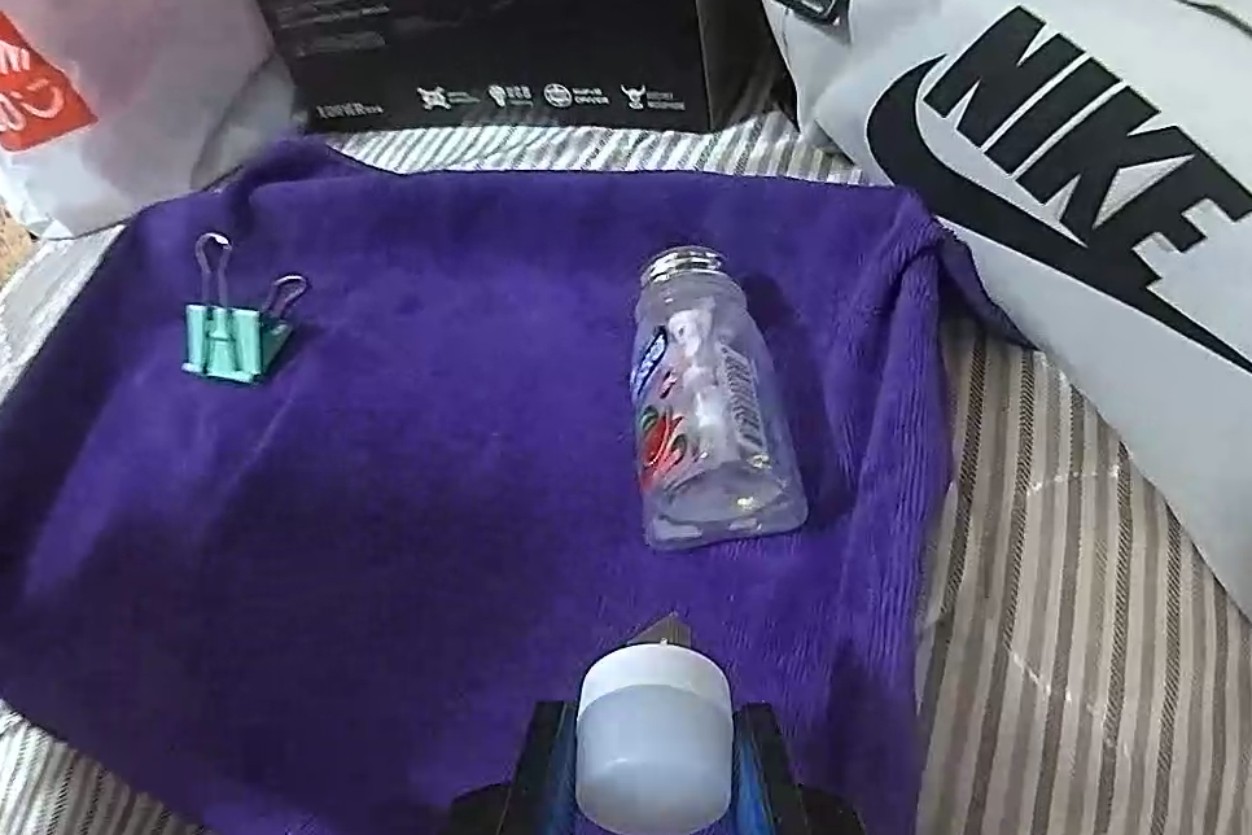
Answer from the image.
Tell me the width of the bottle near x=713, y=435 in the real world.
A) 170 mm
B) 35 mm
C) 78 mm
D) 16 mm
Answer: B) 35 mm
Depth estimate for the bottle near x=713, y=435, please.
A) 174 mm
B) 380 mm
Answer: A) 174 mm
